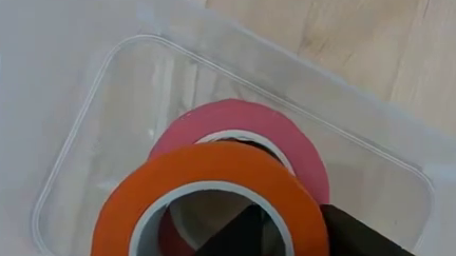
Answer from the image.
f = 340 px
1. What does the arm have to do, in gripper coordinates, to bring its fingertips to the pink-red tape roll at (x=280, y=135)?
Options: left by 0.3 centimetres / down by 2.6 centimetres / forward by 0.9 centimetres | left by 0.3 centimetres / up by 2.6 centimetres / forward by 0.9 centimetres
left by 0.3 centimetres / up by 2.6 centimetres / forward by 0.9 centimetres
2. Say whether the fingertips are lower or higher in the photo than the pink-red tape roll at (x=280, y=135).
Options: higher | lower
lower
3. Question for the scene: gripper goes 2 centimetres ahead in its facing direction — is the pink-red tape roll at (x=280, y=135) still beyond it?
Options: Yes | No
No
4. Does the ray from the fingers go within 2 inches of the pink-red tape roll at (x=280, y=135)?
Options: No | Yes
Yes
